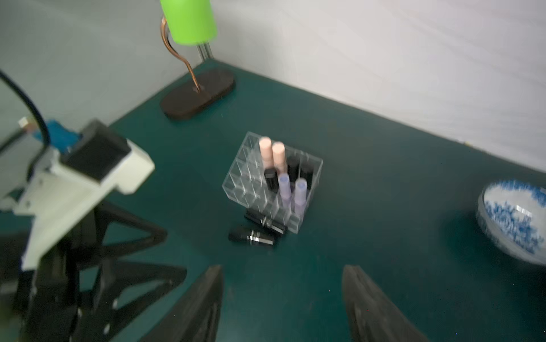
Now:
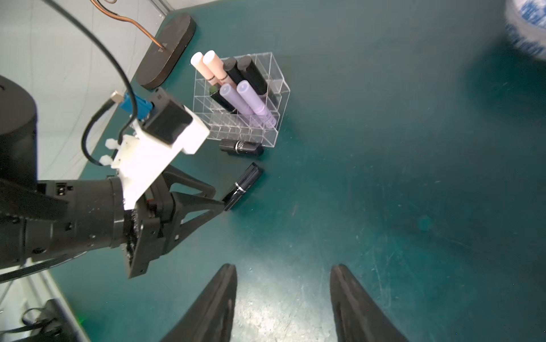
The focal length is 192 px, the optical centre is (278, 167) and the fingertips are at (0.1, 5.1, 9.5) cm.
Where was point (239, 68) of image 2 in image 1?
[301, 168]
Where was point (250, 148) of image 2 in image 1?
[278, 228]
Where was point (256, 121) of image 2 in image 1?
[290, 206]
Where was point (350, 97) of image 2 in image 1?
[366, 214]
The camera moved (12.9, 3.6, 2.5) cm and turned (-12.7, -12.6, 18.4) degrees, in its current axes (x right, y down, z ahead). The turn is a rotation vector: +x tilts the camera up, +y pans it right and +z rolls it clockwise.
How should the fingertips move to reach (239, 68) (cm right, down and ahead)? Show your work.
In image 1: (301, 168)
Lens distortion: small
With the camera's turn undone = (301, 168) rotated by (12.7, 12.6, -18.4) degrees = (338, 109)
Shift in x = 338 - 239 = 99 px
Pixels from centre = 338 - 278 = 60 px
Depth = (focal length * move right - pixels from centre * move ahead) / shift = (192 * 12.9 - 60 * 2.5) / 99 = (2476.8 - 150) / 99 = 2326.8 / 99 = 23.5 cm
Right of the camera ~ -4.8 cm
Down from the camera ~ -11.2 cm
From the fingertips = (right, down, depth) - fingertips = (-4.8, -11.2, 23.5) - (0.1, 5.1, 9.5) = (-4.9, -16.3, 14.0) cm
Between the fingers? no
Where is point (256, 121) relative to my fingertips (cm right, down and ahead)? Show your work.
In image 1: (290, 206)
Lens distortion: small
With the camera's turn undone = (290, 206) rotated by (12.7, 12.6, -18.4) degrees = (338, 151)
Shift in x = 338 - 256 = 82 px
Pixels from centre = 338 - 278 = 60 px
Depth = (focal length * move right - pixels from centre * move ahead) / shift = (192 * 12.9 - 60 * 2.5) / 82 = (2476.8 - 150) / 82 = 2326.8 / 82 = 28.4 cm
Right of the camera ~ -3.1 cm
Down from the camera ~ -6.3 cm
From the fingertips = (right, down, depth) - fingertips = (-3.1, -6.3, 28.4) - (0.1, 5.1, 9.5) = (-3.2, -11.4, 18.9) cm
Between the fingers? no
